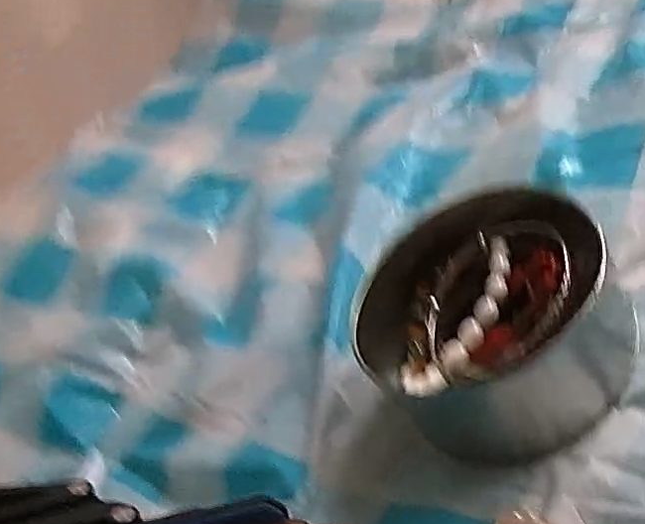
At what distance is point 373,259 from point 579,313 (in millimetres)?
161

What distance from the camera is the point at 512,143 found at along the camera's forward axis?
1.091 feet

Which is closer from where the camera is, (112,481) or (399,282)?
(399,282)

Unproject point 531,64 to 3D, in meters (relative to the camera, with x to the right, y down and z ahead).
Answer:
(0.144, -0.154, 0.424)

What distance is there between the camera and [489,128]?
37.2cm

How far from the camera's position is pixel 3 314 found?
1.486 feet

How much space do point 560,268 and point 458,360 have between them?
50mm

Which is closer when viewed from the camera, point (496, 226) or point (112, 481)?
point (496, 226)

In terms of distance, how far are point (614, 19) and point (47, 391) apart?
0.490 meters

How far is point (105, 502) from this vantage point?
17.1 centimetres

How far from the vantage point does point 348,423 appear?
255 mm

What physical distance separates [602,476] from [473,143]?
244mm

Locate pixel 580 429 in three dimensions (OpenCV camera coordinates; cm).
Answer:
(8.6, 5.5, 18.6)

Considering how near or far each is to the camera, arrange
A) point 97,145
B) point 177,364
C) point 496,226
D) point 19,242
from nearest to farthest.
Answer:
point 496,226 < point 177,364 < point 19,242 < point 97,145

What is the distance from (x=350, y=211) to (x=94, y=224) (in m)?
0.255

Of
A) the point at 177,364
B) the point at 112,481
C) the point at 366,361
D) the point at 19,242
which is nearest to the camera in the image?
the point at 366,361

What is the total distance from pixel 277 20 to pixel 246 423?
1.627ft

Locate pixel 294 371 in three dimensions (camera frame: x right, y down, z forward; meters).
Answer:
(-0.015, 0.054, 0.304)

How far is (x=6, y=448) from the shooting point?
0.388 m

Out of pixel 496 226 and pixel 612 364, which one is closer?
pixel 612 364

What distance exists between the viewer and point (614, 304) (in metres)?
0.183

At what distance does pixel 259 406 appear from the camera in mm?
303

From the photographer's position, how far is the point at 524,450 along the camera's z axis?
19.2 cm
